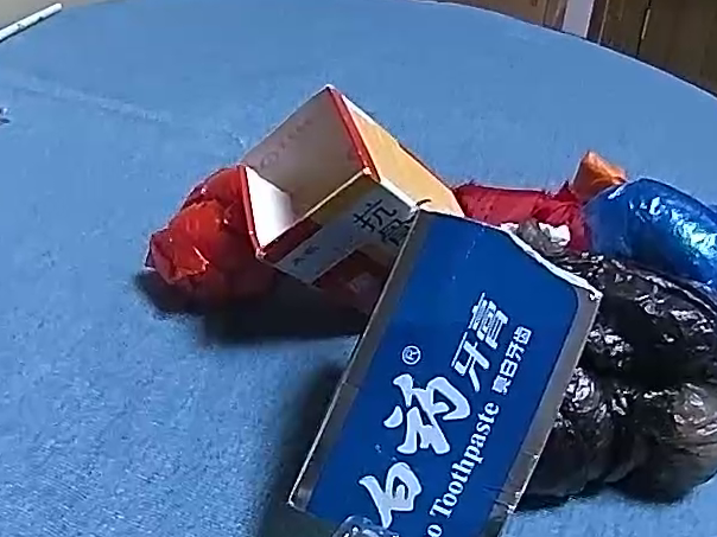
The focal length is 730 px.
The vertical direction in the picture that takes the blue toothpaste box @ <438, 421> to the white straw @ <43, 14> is up.
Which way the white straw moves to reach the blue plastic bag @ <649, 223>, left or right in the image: right.
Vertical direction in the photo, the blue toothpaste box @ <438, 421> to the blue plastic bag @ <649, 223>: up.
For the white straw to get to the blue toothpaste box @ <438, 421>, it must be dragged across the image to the right.
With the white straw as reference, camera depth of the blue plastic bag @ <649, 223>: closer.
